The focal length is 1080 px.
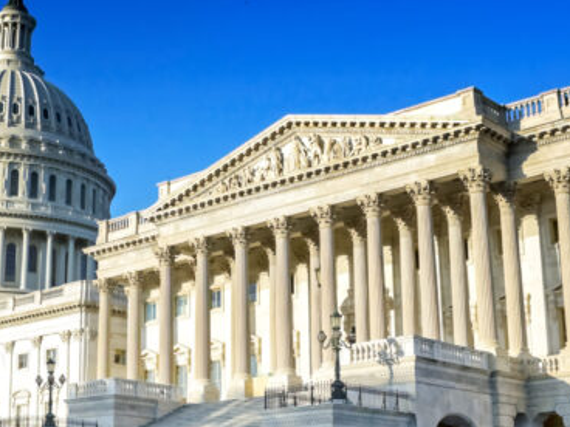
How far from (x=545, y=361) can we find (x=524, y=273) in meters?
5.76

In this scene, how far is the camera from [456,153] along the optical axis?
4814 cm

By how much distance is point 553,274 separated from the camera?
49.6 meters

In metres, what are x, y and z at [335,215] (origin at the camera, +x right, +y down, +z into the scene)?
(2.44, 0.12, 53.21)

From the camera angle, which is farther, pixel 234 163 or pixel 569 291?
pixel 234 163

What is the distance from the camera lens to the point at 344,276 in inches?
2263

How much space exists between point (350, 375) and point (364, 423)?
5290 millimetres

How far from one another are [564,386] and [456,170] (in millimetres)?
10202

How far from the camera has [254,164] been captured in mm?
56205

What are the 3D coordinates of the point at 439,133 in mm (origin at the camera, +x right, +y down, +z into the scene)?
(6756, -3499, 48371)

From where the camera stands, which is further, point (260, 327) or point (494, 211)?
point (260, 327)

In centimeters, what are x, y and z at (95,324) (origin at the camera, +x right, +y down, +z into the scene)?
(-1354, 791, 7632)

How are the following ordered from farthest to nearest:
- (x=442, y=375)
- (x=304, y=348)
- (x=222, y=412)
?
(x=304, y=348) → (x=222, y=412) → (x=442, y=375)

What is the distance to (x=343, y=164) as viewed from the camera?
170 ft

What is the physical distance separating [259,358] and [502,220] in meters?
19.6

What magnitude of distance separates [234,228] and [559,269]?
16608 mm

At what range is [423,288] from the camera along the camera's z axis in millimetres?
48355

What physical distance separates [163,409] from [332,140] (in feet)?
51.9

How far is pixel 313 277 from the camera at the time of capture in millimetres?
57457

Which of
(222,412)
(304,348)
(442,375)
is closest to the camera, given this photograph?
(442,375)

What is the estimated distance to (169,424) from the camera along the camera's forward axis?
50353mm

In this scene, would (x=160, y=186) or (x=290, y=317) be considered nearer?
(x=290, y=317)

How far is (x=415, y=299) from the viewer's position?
52036mm
